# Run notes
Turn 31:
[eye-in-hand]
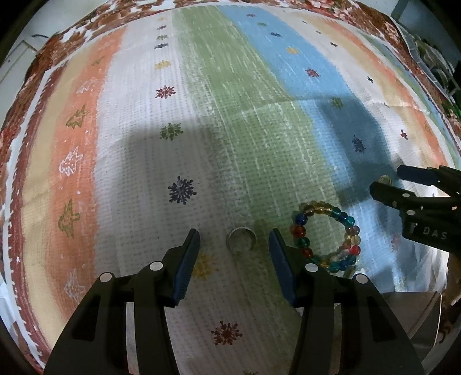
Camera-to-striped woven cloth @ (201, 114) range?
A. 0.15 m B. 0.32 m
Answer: A. 0.15 m
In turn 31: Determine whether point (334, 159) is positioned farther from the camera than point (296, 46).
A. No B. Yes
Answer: A. No
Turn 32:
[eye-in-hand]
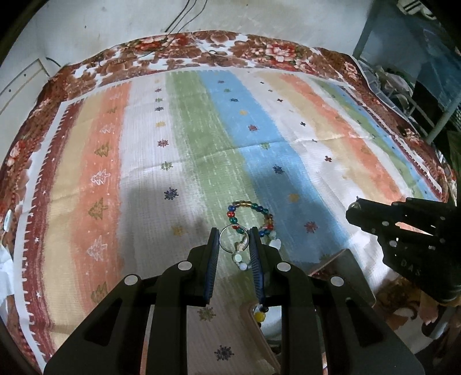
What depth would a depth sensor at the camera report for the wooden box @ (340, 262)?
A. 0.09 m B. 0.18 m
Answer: B. 0.18 m
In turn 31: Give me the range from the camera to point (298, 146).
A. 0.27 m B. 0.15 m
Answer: B. 0.15 m
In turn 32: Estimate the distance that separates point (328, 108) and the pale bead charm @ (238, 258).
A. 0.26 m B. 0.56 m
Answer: B. 0.56 m
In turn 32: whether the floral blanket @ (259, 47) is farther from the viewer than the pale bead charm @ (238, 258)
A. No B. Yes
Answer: B. Yes
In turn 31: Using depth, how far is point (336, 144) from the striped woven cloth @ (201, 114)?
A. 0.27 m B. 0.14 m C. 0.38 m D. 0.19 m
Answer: B. 0.14 m
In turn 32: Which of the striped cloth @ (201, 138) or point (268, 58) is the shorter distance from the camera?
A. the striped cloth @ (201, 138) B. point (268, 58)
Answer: A. the striped cloth @ (201, 138)
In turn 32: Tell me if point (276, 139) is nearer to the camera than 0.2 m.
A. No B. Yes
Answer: A. No
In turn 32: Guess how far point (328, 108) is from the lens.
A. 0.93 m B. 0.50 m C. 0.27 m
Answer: B. 0.50 m
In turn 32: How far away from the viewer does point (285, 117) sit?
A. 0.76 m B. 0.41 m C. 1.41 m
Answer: B. 0.41 m
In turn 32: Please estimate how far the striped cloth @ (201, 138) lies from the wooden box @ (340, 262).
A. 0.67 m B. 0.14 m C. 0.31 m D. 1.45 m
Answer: C. 0.31 m
